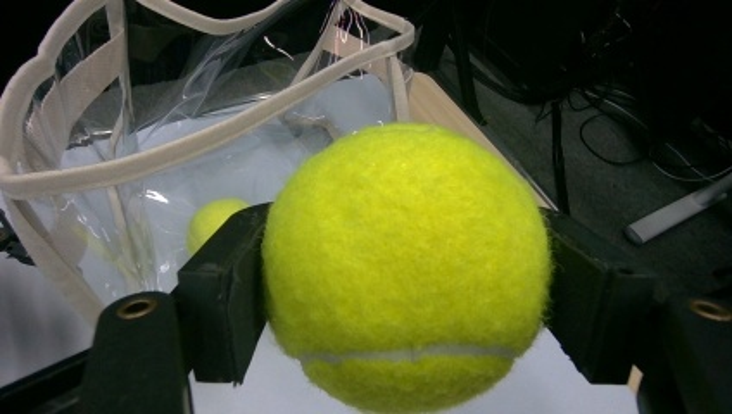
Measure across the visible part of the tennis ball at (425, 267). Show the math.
True size ~ 6.0 cm
Edge pixels: (263, 267), (549, 267)
Size in the image = 549 - 263 = 286 px
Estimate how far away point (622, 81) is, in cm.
171.7
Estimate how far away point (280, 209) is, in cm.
8.1
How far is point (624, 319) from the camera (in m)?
0.07
